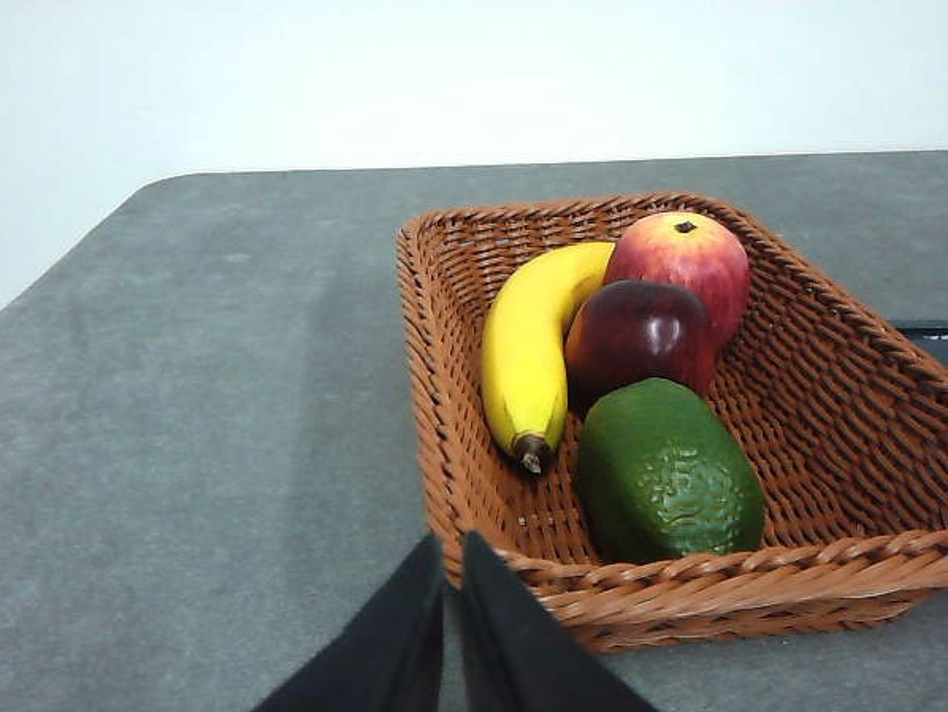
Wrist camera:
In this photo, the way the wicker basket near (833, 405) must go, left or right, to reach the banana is left.
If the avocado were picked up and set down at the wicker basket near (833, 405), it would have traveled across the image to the right.
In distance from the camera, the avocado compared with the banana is closer.
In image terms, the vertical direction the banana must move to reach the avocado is down.
